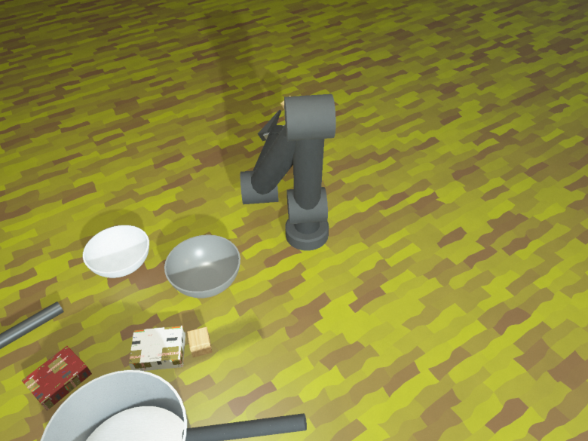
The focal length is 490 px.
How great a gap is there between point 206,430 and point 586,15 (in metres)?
2.057

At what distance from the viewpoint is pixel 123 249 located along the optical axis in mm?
1075

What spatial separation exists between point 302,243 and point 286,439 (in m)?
0.401

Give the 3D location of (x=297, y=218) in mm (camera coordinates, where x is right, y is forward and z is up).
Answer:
(7, 1007, 5)

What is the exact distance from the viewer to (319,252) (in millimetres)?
1063

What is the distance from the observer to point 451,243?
3.525 feet

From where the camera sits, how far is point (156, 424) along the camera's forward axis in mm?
802

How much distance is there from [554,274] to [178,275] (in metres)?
0.770

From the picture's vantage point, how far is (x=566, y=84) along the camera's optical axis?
5.037 ft

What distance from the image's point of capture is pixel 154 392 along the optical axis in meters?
0.785

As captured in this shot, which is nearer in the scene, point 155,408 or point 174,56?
point 155,408

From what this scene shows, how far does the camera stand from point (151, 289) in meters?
1.004

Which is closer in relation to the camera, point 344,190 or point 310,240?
point 310,240

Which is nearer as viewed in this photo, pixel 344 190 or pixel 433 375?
pixel 433 375

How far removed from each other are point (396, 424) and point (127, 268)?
22.83 inches

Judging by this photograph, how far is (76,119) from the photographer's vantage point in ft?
4.772

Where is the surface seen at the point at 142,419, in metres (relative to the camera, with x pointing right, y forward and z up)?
(-0.249, 0.809, -0.327)

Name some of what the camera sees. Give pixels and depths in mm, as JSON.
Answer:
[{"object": "box", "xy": [56, 378], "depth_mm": 839}, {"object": "block", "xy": [199, 342], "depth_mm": 873}, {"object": "bowl", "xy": [117, 251], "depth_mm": 1072}]
